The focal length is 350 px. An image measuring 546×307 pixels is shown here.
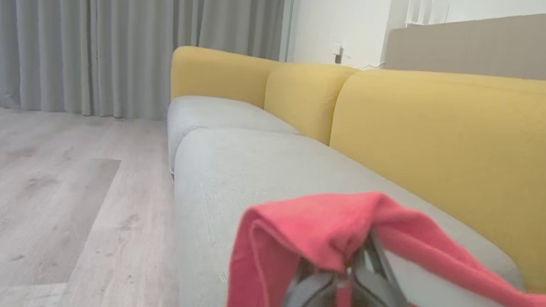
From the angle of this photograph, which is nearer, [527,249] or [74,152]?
[527,249]

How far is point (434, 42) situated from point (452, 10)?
1.464ft

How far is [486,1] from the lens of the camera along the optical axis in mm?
1474

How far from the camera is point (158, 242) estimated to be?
120.4cm

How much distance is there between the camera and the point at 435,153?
2.824 feet

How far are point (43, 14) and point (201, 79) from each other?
1.443 metres

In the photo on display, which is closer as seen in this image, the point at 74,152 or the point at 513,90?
the point at 513,90

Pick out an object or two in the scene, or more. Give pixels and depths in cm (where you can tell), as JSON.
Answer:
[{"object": "white band", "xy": [455, 299]}, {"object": "yellow backrest", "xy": [510, 157], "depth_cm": 64.3}]

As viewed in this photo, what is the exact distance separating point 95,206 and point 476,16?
1802mm

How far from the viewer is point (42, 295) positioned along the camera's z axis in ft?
2.966

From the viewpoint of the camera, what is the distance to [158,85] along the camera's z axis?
3.429 meters

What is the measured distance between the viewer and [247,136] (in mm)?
1242

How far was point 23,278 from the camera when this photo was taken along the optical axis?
3.157ft

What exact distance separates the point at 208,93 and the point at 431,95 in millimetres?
1950

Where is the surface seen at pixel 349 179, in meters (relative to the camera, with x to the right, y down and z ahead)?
(0.192, 0.064, 0.857)

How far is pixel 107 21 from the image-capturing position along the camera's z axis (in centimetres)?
322.1

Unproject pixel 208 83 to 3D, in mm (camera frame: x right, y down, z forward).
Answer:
(-432, -483, 2634)

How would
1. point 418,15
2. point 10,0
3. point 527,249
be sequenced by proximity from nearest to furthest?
point 527,249 < point 418,15 < point 10,0
